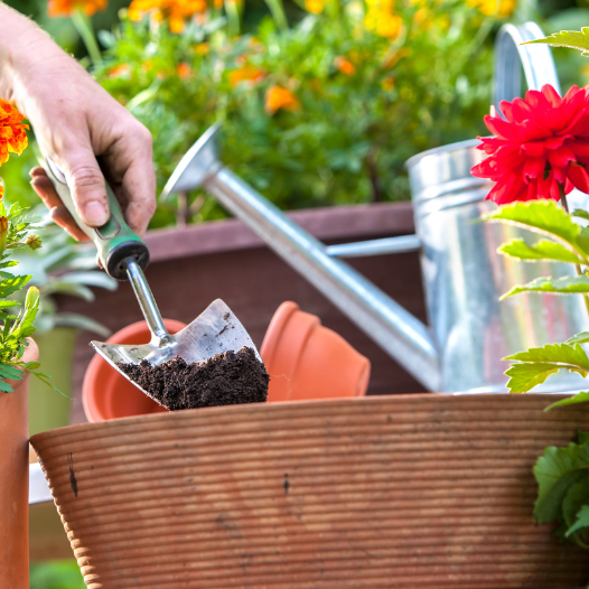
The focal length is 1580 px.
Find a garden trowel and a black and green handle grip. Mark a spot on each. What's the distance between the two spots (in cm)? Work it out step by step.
Garden trowel: pixel (130, 270), depth: about 108.0 cm
Black and green handle grip: pixel (106, 234), depth: about 109.7 cm
Gap across the image: about 3.0 cm
Depth gap = 109.7 - 108.0 = 1.7 cm
Distance = sqrt(gap across the image^2 + depth gap^2) = sqrt(3.0^2 + 1.7^2) = 3.4 cm
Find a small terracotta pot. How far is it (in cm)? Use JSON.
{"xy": [310, 358], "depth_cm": 112.8}
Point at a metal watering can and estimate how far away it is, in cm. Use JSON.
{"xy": [448, 251], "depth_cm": 127.8}
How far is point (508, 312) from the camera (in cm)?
123.2
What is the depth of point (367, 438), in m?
0.865
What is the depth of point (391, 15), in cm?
165.4
